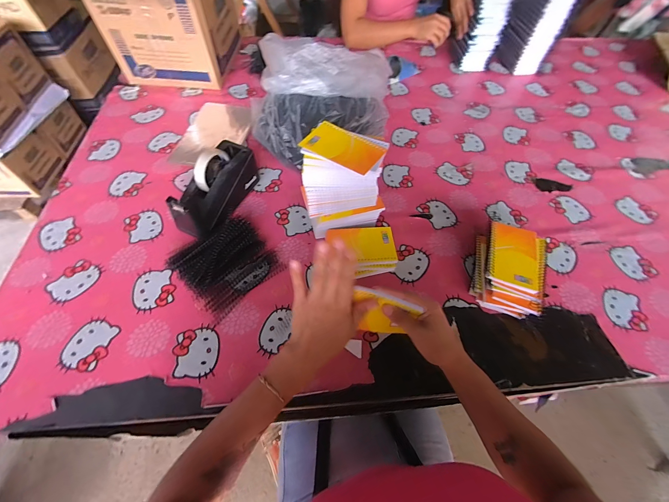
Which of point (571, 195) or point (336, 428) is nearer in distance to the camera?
point (336, 428)

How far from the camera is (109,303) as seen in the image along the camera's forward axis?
0.527 metres

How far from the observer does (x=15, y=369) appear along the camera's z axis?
1.524 feet

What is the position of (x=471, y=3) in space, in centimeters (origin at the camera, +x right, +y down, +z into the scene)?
(42.5, -76.9, 90.5)

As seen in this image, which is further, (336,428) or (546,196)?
(546,196)

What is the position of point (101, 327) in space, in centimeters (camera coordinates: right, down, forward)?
(-40.5, 13.4, 50.4)

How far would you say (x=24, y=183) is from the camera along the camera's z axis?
5.176 ft

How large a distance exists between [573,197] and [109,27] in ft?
4.218

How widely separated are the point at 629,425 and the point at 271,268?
1.865 m

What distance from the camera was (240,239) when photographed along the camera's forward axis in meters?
0.574

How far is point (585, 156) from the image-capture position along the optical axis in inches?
32.31

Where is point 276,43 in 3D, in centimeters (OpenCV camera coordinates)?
(-11.5, -41.0, 57.4)

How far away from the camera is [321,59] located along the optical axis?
0.559 metres

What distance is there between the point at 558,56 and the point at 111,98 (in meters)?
1.520

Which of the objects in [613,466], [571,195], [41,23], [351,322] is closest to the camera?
[351,322]

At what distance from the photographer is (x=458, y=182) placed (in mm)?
726

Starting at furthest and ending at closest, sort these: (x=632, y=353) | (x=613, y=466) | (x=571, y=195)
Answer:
(x=613, y=466), (x=571, y=195), (x=632, y=353)

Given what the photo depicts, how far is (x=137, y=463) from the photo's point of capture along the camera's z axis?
112.0 centimetres

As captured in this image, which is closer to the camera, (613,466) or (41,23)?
(613,466)

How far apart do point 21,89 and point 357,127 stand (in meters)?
2.068

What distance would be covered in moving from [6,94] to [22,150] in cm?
26.8

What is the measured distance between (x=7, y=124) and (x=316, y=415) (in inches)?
84.18

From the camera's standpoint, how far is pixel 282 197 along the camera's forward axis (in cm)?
67.9
